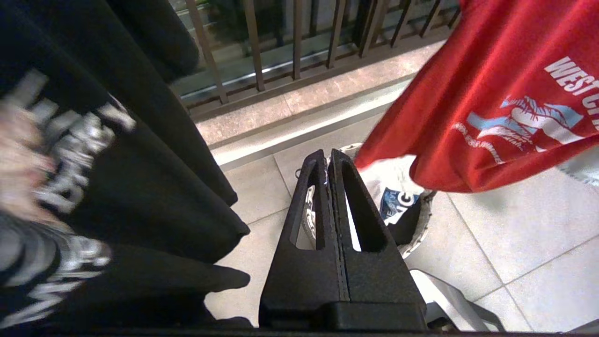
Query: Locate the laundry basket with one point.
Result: (421, 224)
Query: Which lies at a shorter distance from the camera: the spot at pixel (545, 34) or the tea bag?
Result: I can't tell, because I don't see any tea bag.
